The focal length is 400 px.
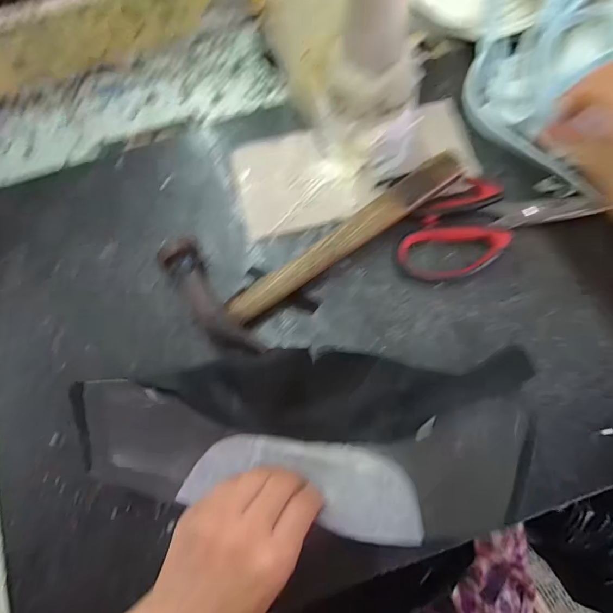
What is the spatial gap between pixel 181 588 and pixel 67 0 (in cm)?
47.8

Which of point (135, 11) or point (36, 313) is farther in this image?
point (135, 11)

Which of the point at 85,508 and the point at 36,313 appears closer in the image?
the point at 85,508

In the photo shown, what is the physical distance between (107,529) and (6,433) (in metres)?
0.11

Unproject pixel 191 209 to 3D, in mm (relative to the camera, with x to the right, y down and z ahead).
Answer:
(-101, -86, 352)

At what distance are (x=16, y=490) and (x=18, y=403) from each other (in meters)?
0.06

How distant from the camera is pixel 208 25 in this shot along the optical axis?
433 millimetres

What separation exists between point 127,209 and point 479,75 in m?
0.34

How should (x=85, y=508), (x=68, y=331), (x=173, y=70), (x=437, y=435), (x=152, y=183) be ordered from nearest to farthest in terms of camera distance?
(x=437, y=435) < (x=85, y=508) < (x=68, y=331) < (x=152, y=183) < (x=173, y=70)

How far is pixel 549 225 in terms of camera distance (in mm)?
326

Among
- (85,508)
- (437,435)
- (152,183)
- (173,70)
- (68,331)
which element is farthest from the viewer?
(173,70)

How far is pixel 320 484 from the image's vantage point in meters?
0.28

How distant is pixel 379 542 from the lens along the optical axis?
25.6 cm

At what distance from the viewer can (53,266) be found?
13.30 inches

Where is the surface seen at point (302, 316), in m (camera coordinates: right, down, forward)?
(-0.003, 0.008, 0.322)

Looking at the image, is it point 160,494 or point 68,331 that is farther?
point 68,331

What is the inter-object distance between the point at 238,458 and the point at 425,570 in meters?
0.19

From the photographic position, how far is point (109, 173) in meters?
0.36

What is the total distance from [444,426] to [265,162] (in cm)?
26.2

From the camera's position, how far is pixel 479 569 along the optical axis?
0.38 m

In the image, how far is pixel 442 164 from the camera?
31.5 centimetres

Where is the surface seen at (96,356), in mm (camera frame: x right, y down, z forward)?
(-169, 40, 321)

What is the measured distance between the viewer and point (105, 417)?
25.3cm
